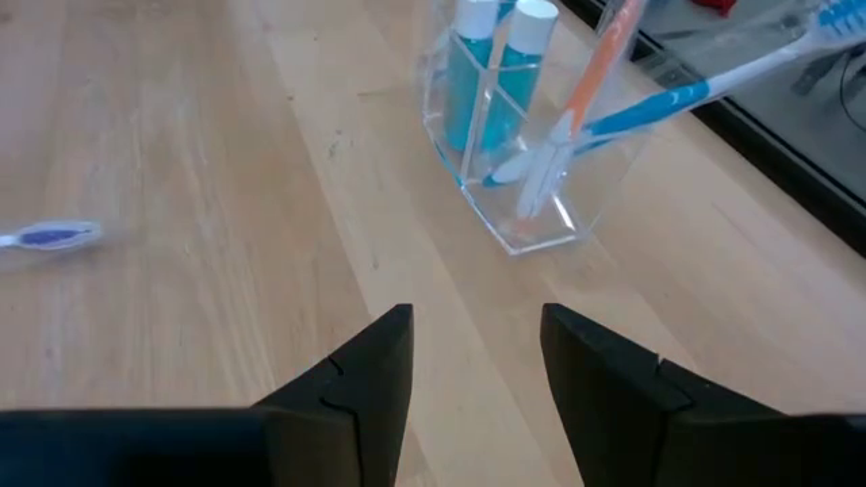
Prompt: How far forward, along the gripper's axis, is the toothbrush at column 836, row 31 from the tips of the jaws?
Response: Roughly 69 mm.

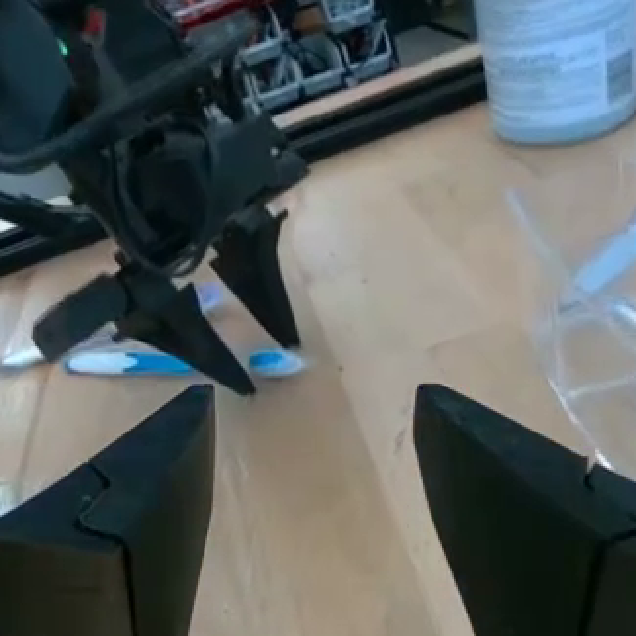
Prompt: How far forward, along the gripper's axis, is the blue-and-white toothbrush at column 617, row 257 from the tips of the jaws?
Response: Roughly 139 mm.

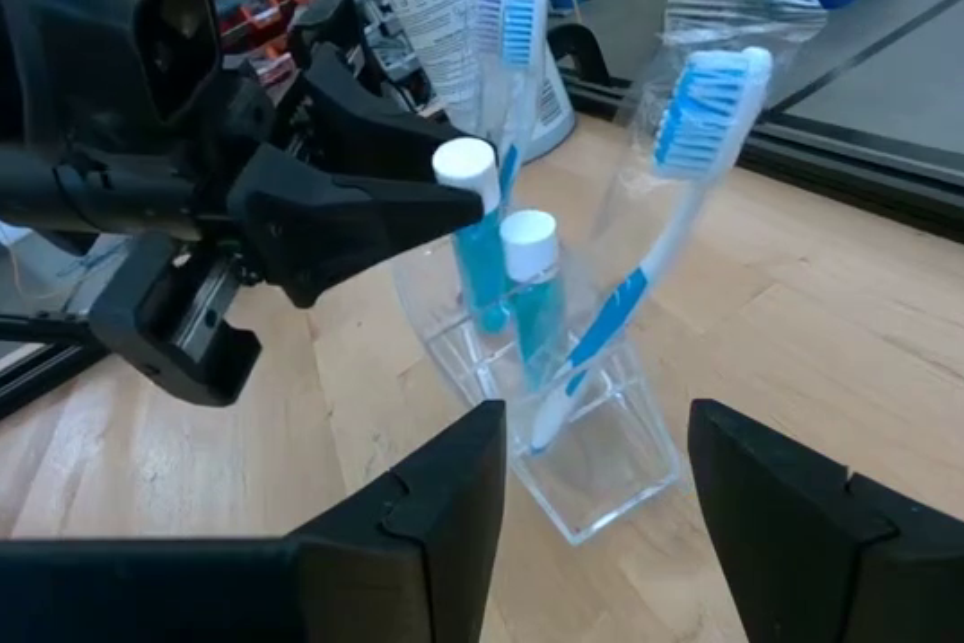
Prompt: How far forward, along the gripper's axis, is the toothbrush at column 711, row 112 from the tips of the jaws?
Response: Roughly 32 mm.

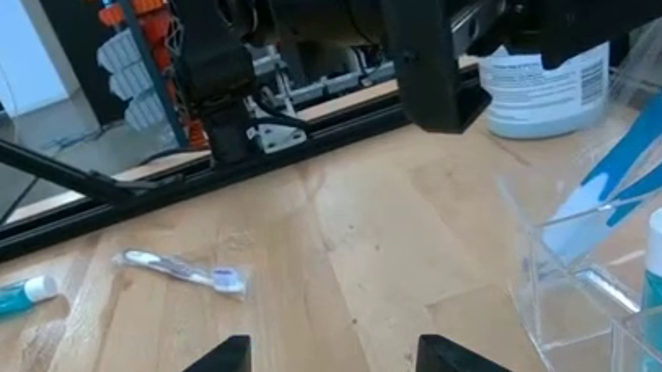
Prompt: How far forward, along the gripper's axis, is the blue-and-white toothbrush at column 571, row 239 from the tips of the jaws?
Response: Roughly 118 mm.

